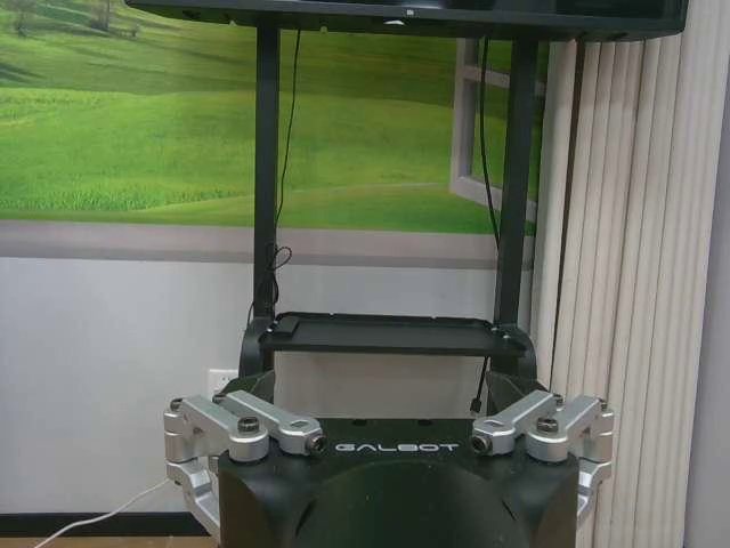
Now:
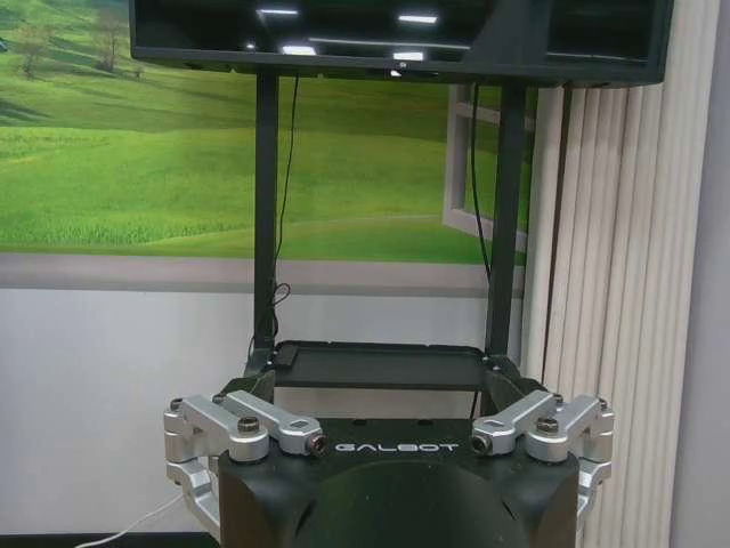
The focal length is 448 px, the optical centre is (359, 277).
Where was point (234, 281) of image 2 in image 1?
[233, 250]
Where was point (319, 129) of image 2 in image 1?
[322, 92]
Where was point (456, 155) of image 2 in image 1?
[464, 120]
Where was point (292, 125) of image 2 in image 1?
[294, 86]
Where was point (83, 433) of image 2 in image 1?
[77, 408]
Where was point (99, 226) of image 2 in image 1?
[94, 192]
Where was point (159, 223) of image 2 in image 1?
[155, 189]
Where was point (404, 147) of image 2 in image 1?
[409, 112]
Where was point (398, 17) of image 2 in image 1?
out of view
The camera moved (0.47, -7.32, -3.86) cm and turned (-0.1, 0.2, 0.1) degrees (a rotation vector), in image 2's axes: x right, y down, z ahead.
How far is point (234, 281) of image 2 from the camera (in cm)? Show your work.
Same point in image 1: (233, 250)
Lens distortion: small
With the camera's turn undone = (233, 250) rotated by (0.1, -0.2, -0.1) degrees = (231, 249)
Parallax in y = 249 - 281 = -32 px
Pixels from centre = 249 - 277 = -28 px
Depth = (focal length × move down - pixels from centre × move ahead) / parallax = (448 × (-7.32) - (-28) × (-3.86)) / (-32) = (-3279.36 - 108.08) / (-32) = -3387.44 / (-32) = 105.9 cm
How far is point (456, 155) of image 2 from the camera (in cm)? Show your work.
Same point in image 1: (464, 120)
Lens distortion: small
With the camera's turn undone = (464, 120) rotated by (0.1, -0.2, -0.1) degrees = (462, 119)
Parallax in y = 119 - 155 = -36 px
Pixels from centre = 119 - 277 = -158 px
Depth = (focal length × move down - pixels from centre × move ahead) / parallax = (448 × (-7.32) - (-158) × (-3.86)) / (-36) = (-3279.36 - 609.88) / (-36) = -3889.24 / (-36) = 108.0 cm
